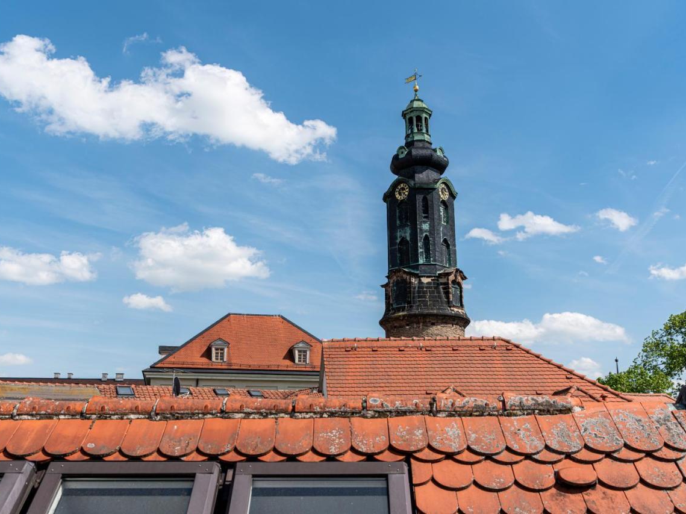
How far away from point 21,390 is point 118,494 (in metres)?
12.9

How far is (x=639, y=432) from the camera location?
2634 millimetres

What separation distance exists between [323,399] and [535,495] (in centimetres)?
94

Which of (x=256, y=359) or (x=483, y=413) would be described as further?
(x=256, y=359)

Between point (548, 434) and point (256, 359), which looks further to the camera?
point (256, 359)

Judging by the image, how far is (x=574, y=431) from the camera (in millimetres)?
2645

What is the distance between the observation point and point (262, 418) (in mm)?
2680

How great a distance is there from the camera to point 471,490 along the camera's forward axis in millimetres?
2426

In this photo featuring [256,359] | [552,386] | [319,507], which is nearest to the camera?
[319,507]

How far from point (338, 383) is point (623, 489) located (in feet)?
47.2

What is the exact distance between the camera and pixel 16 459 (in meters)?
2.45

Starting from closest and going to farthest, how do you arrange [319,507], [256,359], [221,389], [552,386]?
[319,507], [552,386], [221,389], [256,359]

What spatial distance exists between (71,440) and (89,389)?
12339mm

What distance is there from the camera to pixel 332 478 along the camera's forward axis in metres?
2.42

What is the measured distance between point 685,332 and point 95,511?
36539 mm

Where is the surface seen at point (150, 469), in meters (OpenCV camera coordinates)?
(-0.73, 0.81, 2.40)

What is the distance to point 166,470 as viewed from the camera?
2.39m

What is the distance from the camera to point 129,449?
249 centimetres

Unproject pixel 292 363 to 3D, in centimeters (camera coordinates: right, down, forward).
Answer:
(-324, 685, 4031)

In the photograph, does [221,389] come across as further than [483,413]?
Yes

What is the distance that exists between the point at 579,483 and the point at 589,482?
4 cm

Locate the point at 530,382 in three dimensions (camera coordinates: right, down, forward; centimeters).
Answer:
(487, 326, 1647)

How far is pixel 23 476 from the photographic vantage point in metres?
2.34
